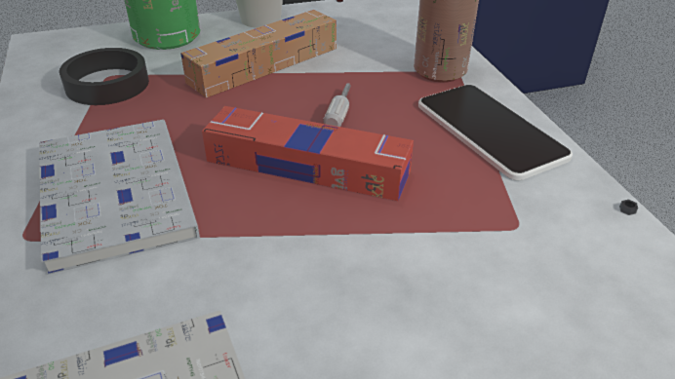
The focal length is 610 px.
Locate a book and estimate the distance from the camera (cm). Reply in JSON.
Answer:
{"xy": [111, 196], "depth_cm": 52.3}

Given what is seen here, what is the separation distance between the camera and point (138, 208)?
20.07 inches

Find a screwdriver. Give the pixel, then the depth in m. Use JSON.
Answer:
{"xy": [337, 108], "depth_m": 0.627}

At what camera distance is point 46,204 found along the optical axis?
514mm

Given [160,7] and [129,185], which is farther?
[160,7]

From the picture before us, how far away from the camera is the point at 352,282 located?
0.465 metres

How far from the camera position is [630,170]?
1.789 m

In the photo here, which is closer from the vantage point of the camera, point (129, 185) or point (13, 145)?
point (129, 185)

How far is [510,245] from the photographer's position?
0.498 metres

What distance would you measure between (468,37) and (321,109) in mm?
183

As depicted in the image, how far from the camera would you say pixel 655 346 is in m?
0.419

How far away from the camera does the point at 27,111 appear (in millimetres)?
659

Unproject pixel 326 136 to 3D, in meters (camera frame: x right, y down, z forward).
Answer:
(-0.010, -0.048, 0.557)

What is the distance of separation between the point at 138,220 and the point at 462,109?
349mm

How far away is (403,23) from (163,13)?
0.315 metres

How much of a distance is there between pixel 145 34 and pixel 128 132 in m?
0.210

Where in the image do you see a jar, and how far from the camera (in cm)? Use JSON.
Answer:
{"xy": [447, 20], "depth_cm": 66.2}

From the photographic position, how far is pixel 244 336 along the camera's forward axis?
0.424 meters

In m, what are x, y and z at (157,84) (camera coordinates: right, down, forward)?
(-0.206, -0.120, 0.706)
